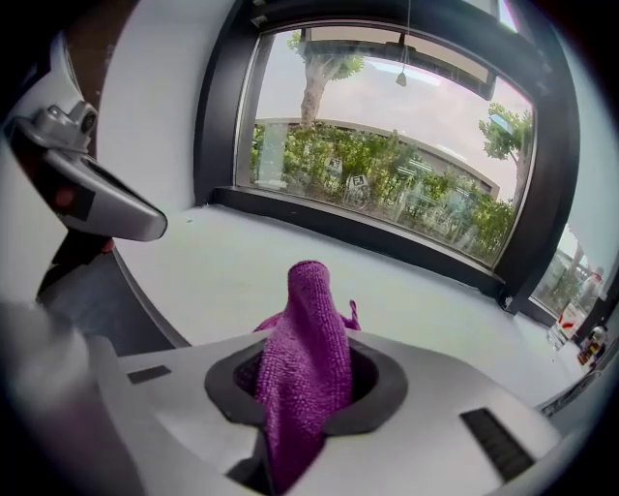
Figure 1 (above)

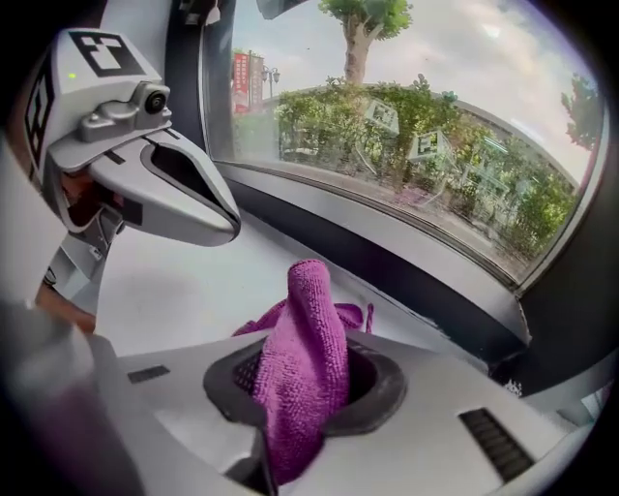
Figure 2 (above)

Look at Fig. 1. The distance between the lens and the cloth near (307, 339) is 2.8in.
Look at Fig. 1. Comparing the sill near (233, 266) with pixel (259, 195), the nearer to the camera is the sill near (233, 266).
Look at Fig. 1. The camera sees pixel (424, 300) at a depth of 7.4in.
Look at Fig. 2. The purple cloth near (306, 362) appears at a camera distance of 2.4in.
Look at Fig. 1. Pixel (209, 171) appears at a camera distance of 12.8in.
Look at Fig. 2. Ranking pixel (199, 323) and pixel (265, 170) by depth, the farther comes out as pixel (265, 170).
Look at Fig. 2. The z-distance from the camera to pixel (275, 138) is 9.8in.
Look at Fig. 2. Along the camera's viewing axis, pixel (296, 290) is 3.8in out.
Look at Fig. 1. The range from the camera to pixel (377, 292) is 7.5in.
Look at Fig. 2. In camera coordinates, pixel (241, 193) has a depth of 9.4in.
